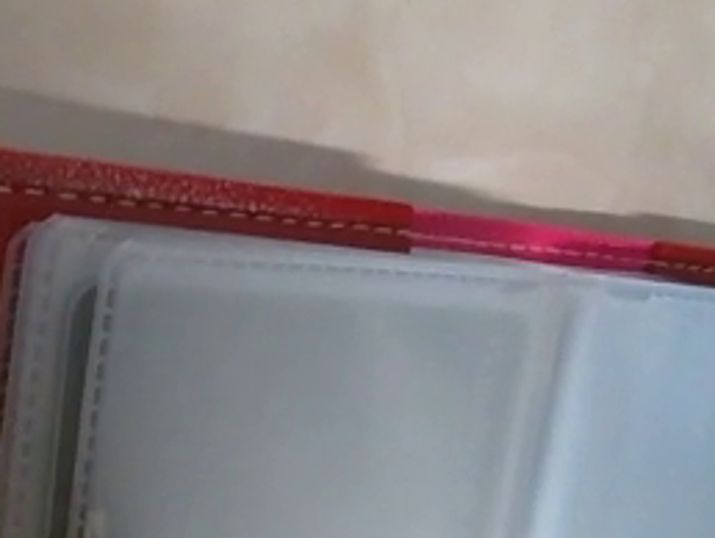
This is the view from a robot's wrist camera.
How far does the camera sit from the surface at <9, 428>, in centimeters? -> It's roughly 9.3cm from the lens.
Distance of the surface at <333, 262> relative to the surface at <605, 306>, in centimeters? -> My estimate is 4.3cm.
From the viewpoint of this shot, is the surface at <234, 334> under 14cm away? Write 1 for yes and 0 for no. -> 1
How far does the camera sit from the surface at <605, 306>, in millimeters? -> 140mm.
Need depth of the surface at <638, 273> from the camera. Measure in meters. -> Somewhere near 0.147m.
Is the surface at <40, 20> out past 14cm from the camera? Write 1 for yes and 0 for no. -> 0
